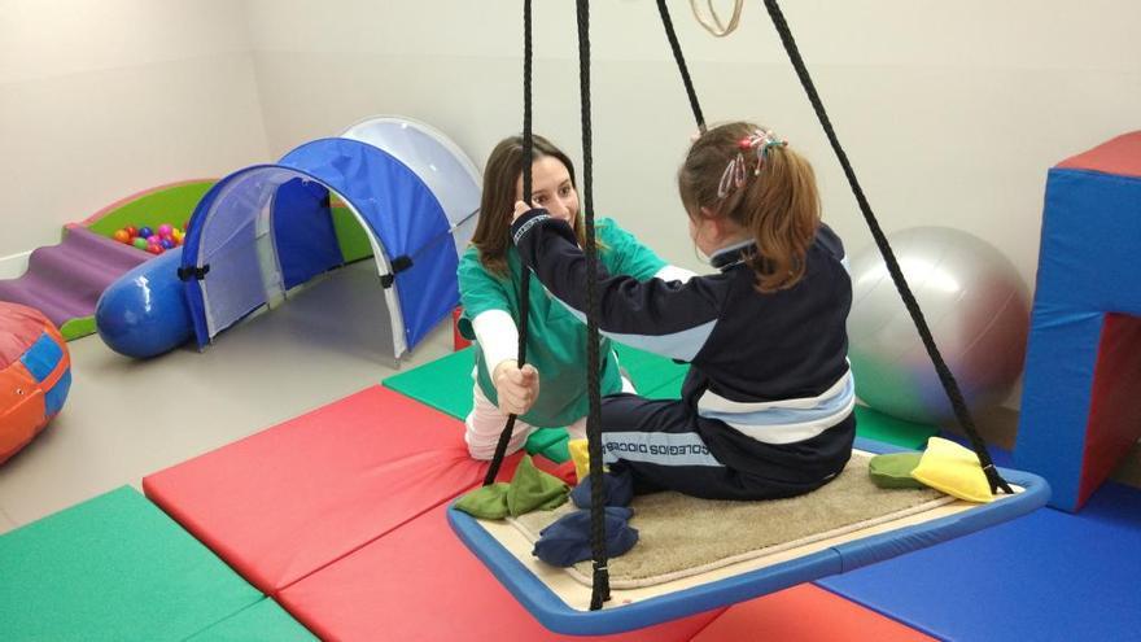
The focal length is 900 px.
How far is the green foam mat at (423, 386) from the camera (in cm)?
357.6
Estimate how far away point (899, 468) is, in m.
1.73
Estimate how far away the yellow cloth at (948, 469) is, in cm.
166.2
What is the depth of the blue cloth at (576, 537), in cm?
158.5
